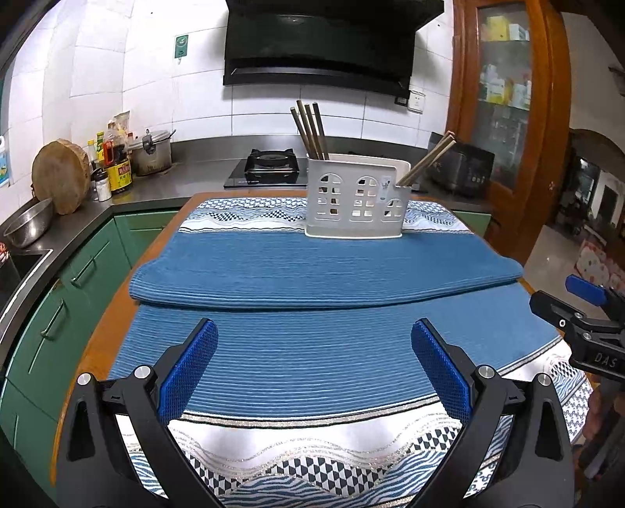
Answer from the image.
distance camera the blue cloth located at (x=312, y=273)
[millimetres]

349 millimetres.

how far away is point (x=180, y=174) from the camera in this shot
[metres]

Close to 0.864 metres.

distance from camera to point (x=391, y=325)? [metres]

I'd say 0.283 metres.

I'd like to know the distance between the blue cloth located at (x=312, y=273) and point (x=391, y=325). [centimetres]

I get 13.4 centimetres.

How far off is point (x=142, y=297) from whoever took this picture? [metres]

About 0.262 metres from the camera.

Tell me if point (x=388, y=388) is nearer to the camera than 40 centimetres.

yes

